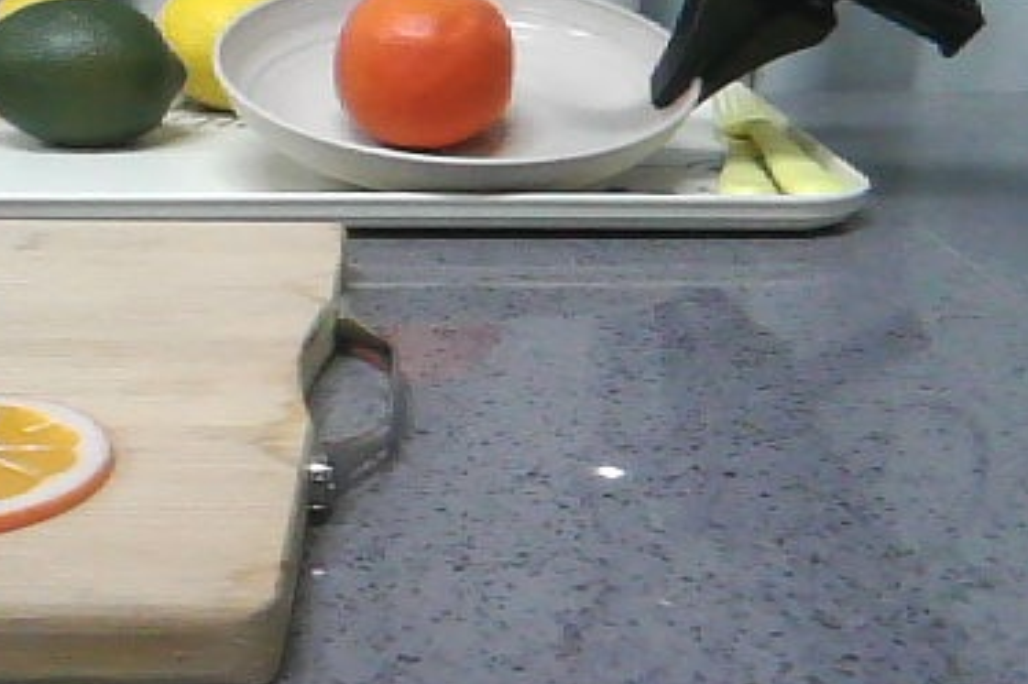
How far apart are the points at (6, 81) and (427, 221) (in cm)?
21.5
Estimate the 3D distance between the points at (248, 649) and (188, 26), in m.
0.491
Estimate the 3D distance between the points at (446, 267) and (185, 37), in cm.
24.2
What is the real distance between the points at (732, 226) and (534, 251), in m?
0.070
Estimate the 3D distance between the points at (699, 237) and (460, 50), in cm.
11.2
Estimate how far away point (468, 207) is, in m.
0.478
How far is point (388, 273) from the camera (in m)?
0.488
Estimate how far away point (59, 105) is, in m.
0.576
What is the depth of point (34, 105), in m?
0.577
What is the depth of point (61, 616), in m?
0.226
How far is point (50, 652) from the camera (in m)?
0.228
